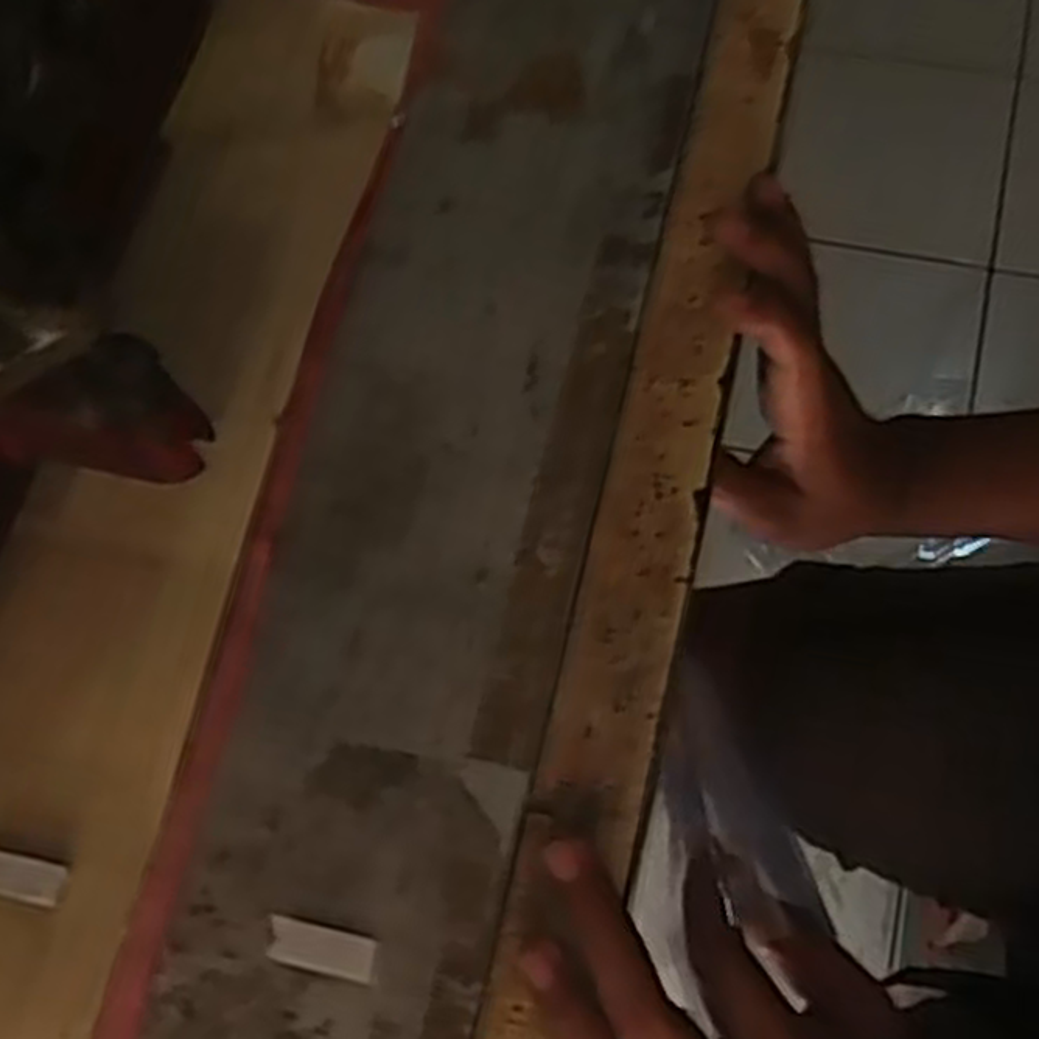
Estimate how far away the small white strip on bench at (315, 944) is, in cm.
35.5
